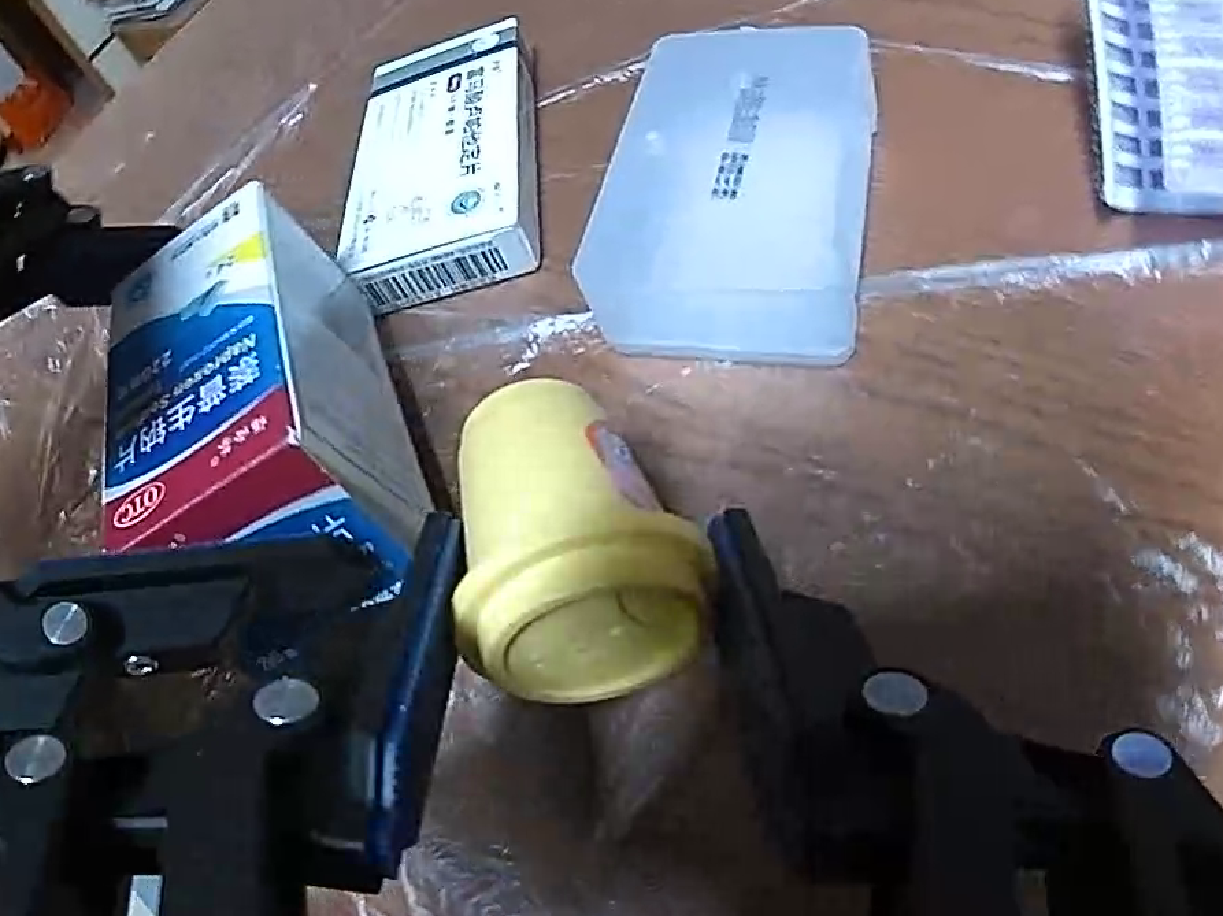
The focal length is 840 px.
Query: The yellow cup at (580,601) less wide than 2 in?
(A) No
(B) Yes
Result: (B)
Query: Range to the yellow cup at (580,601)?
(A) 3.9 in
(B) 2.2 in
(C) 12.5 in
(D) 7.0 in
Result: (A)
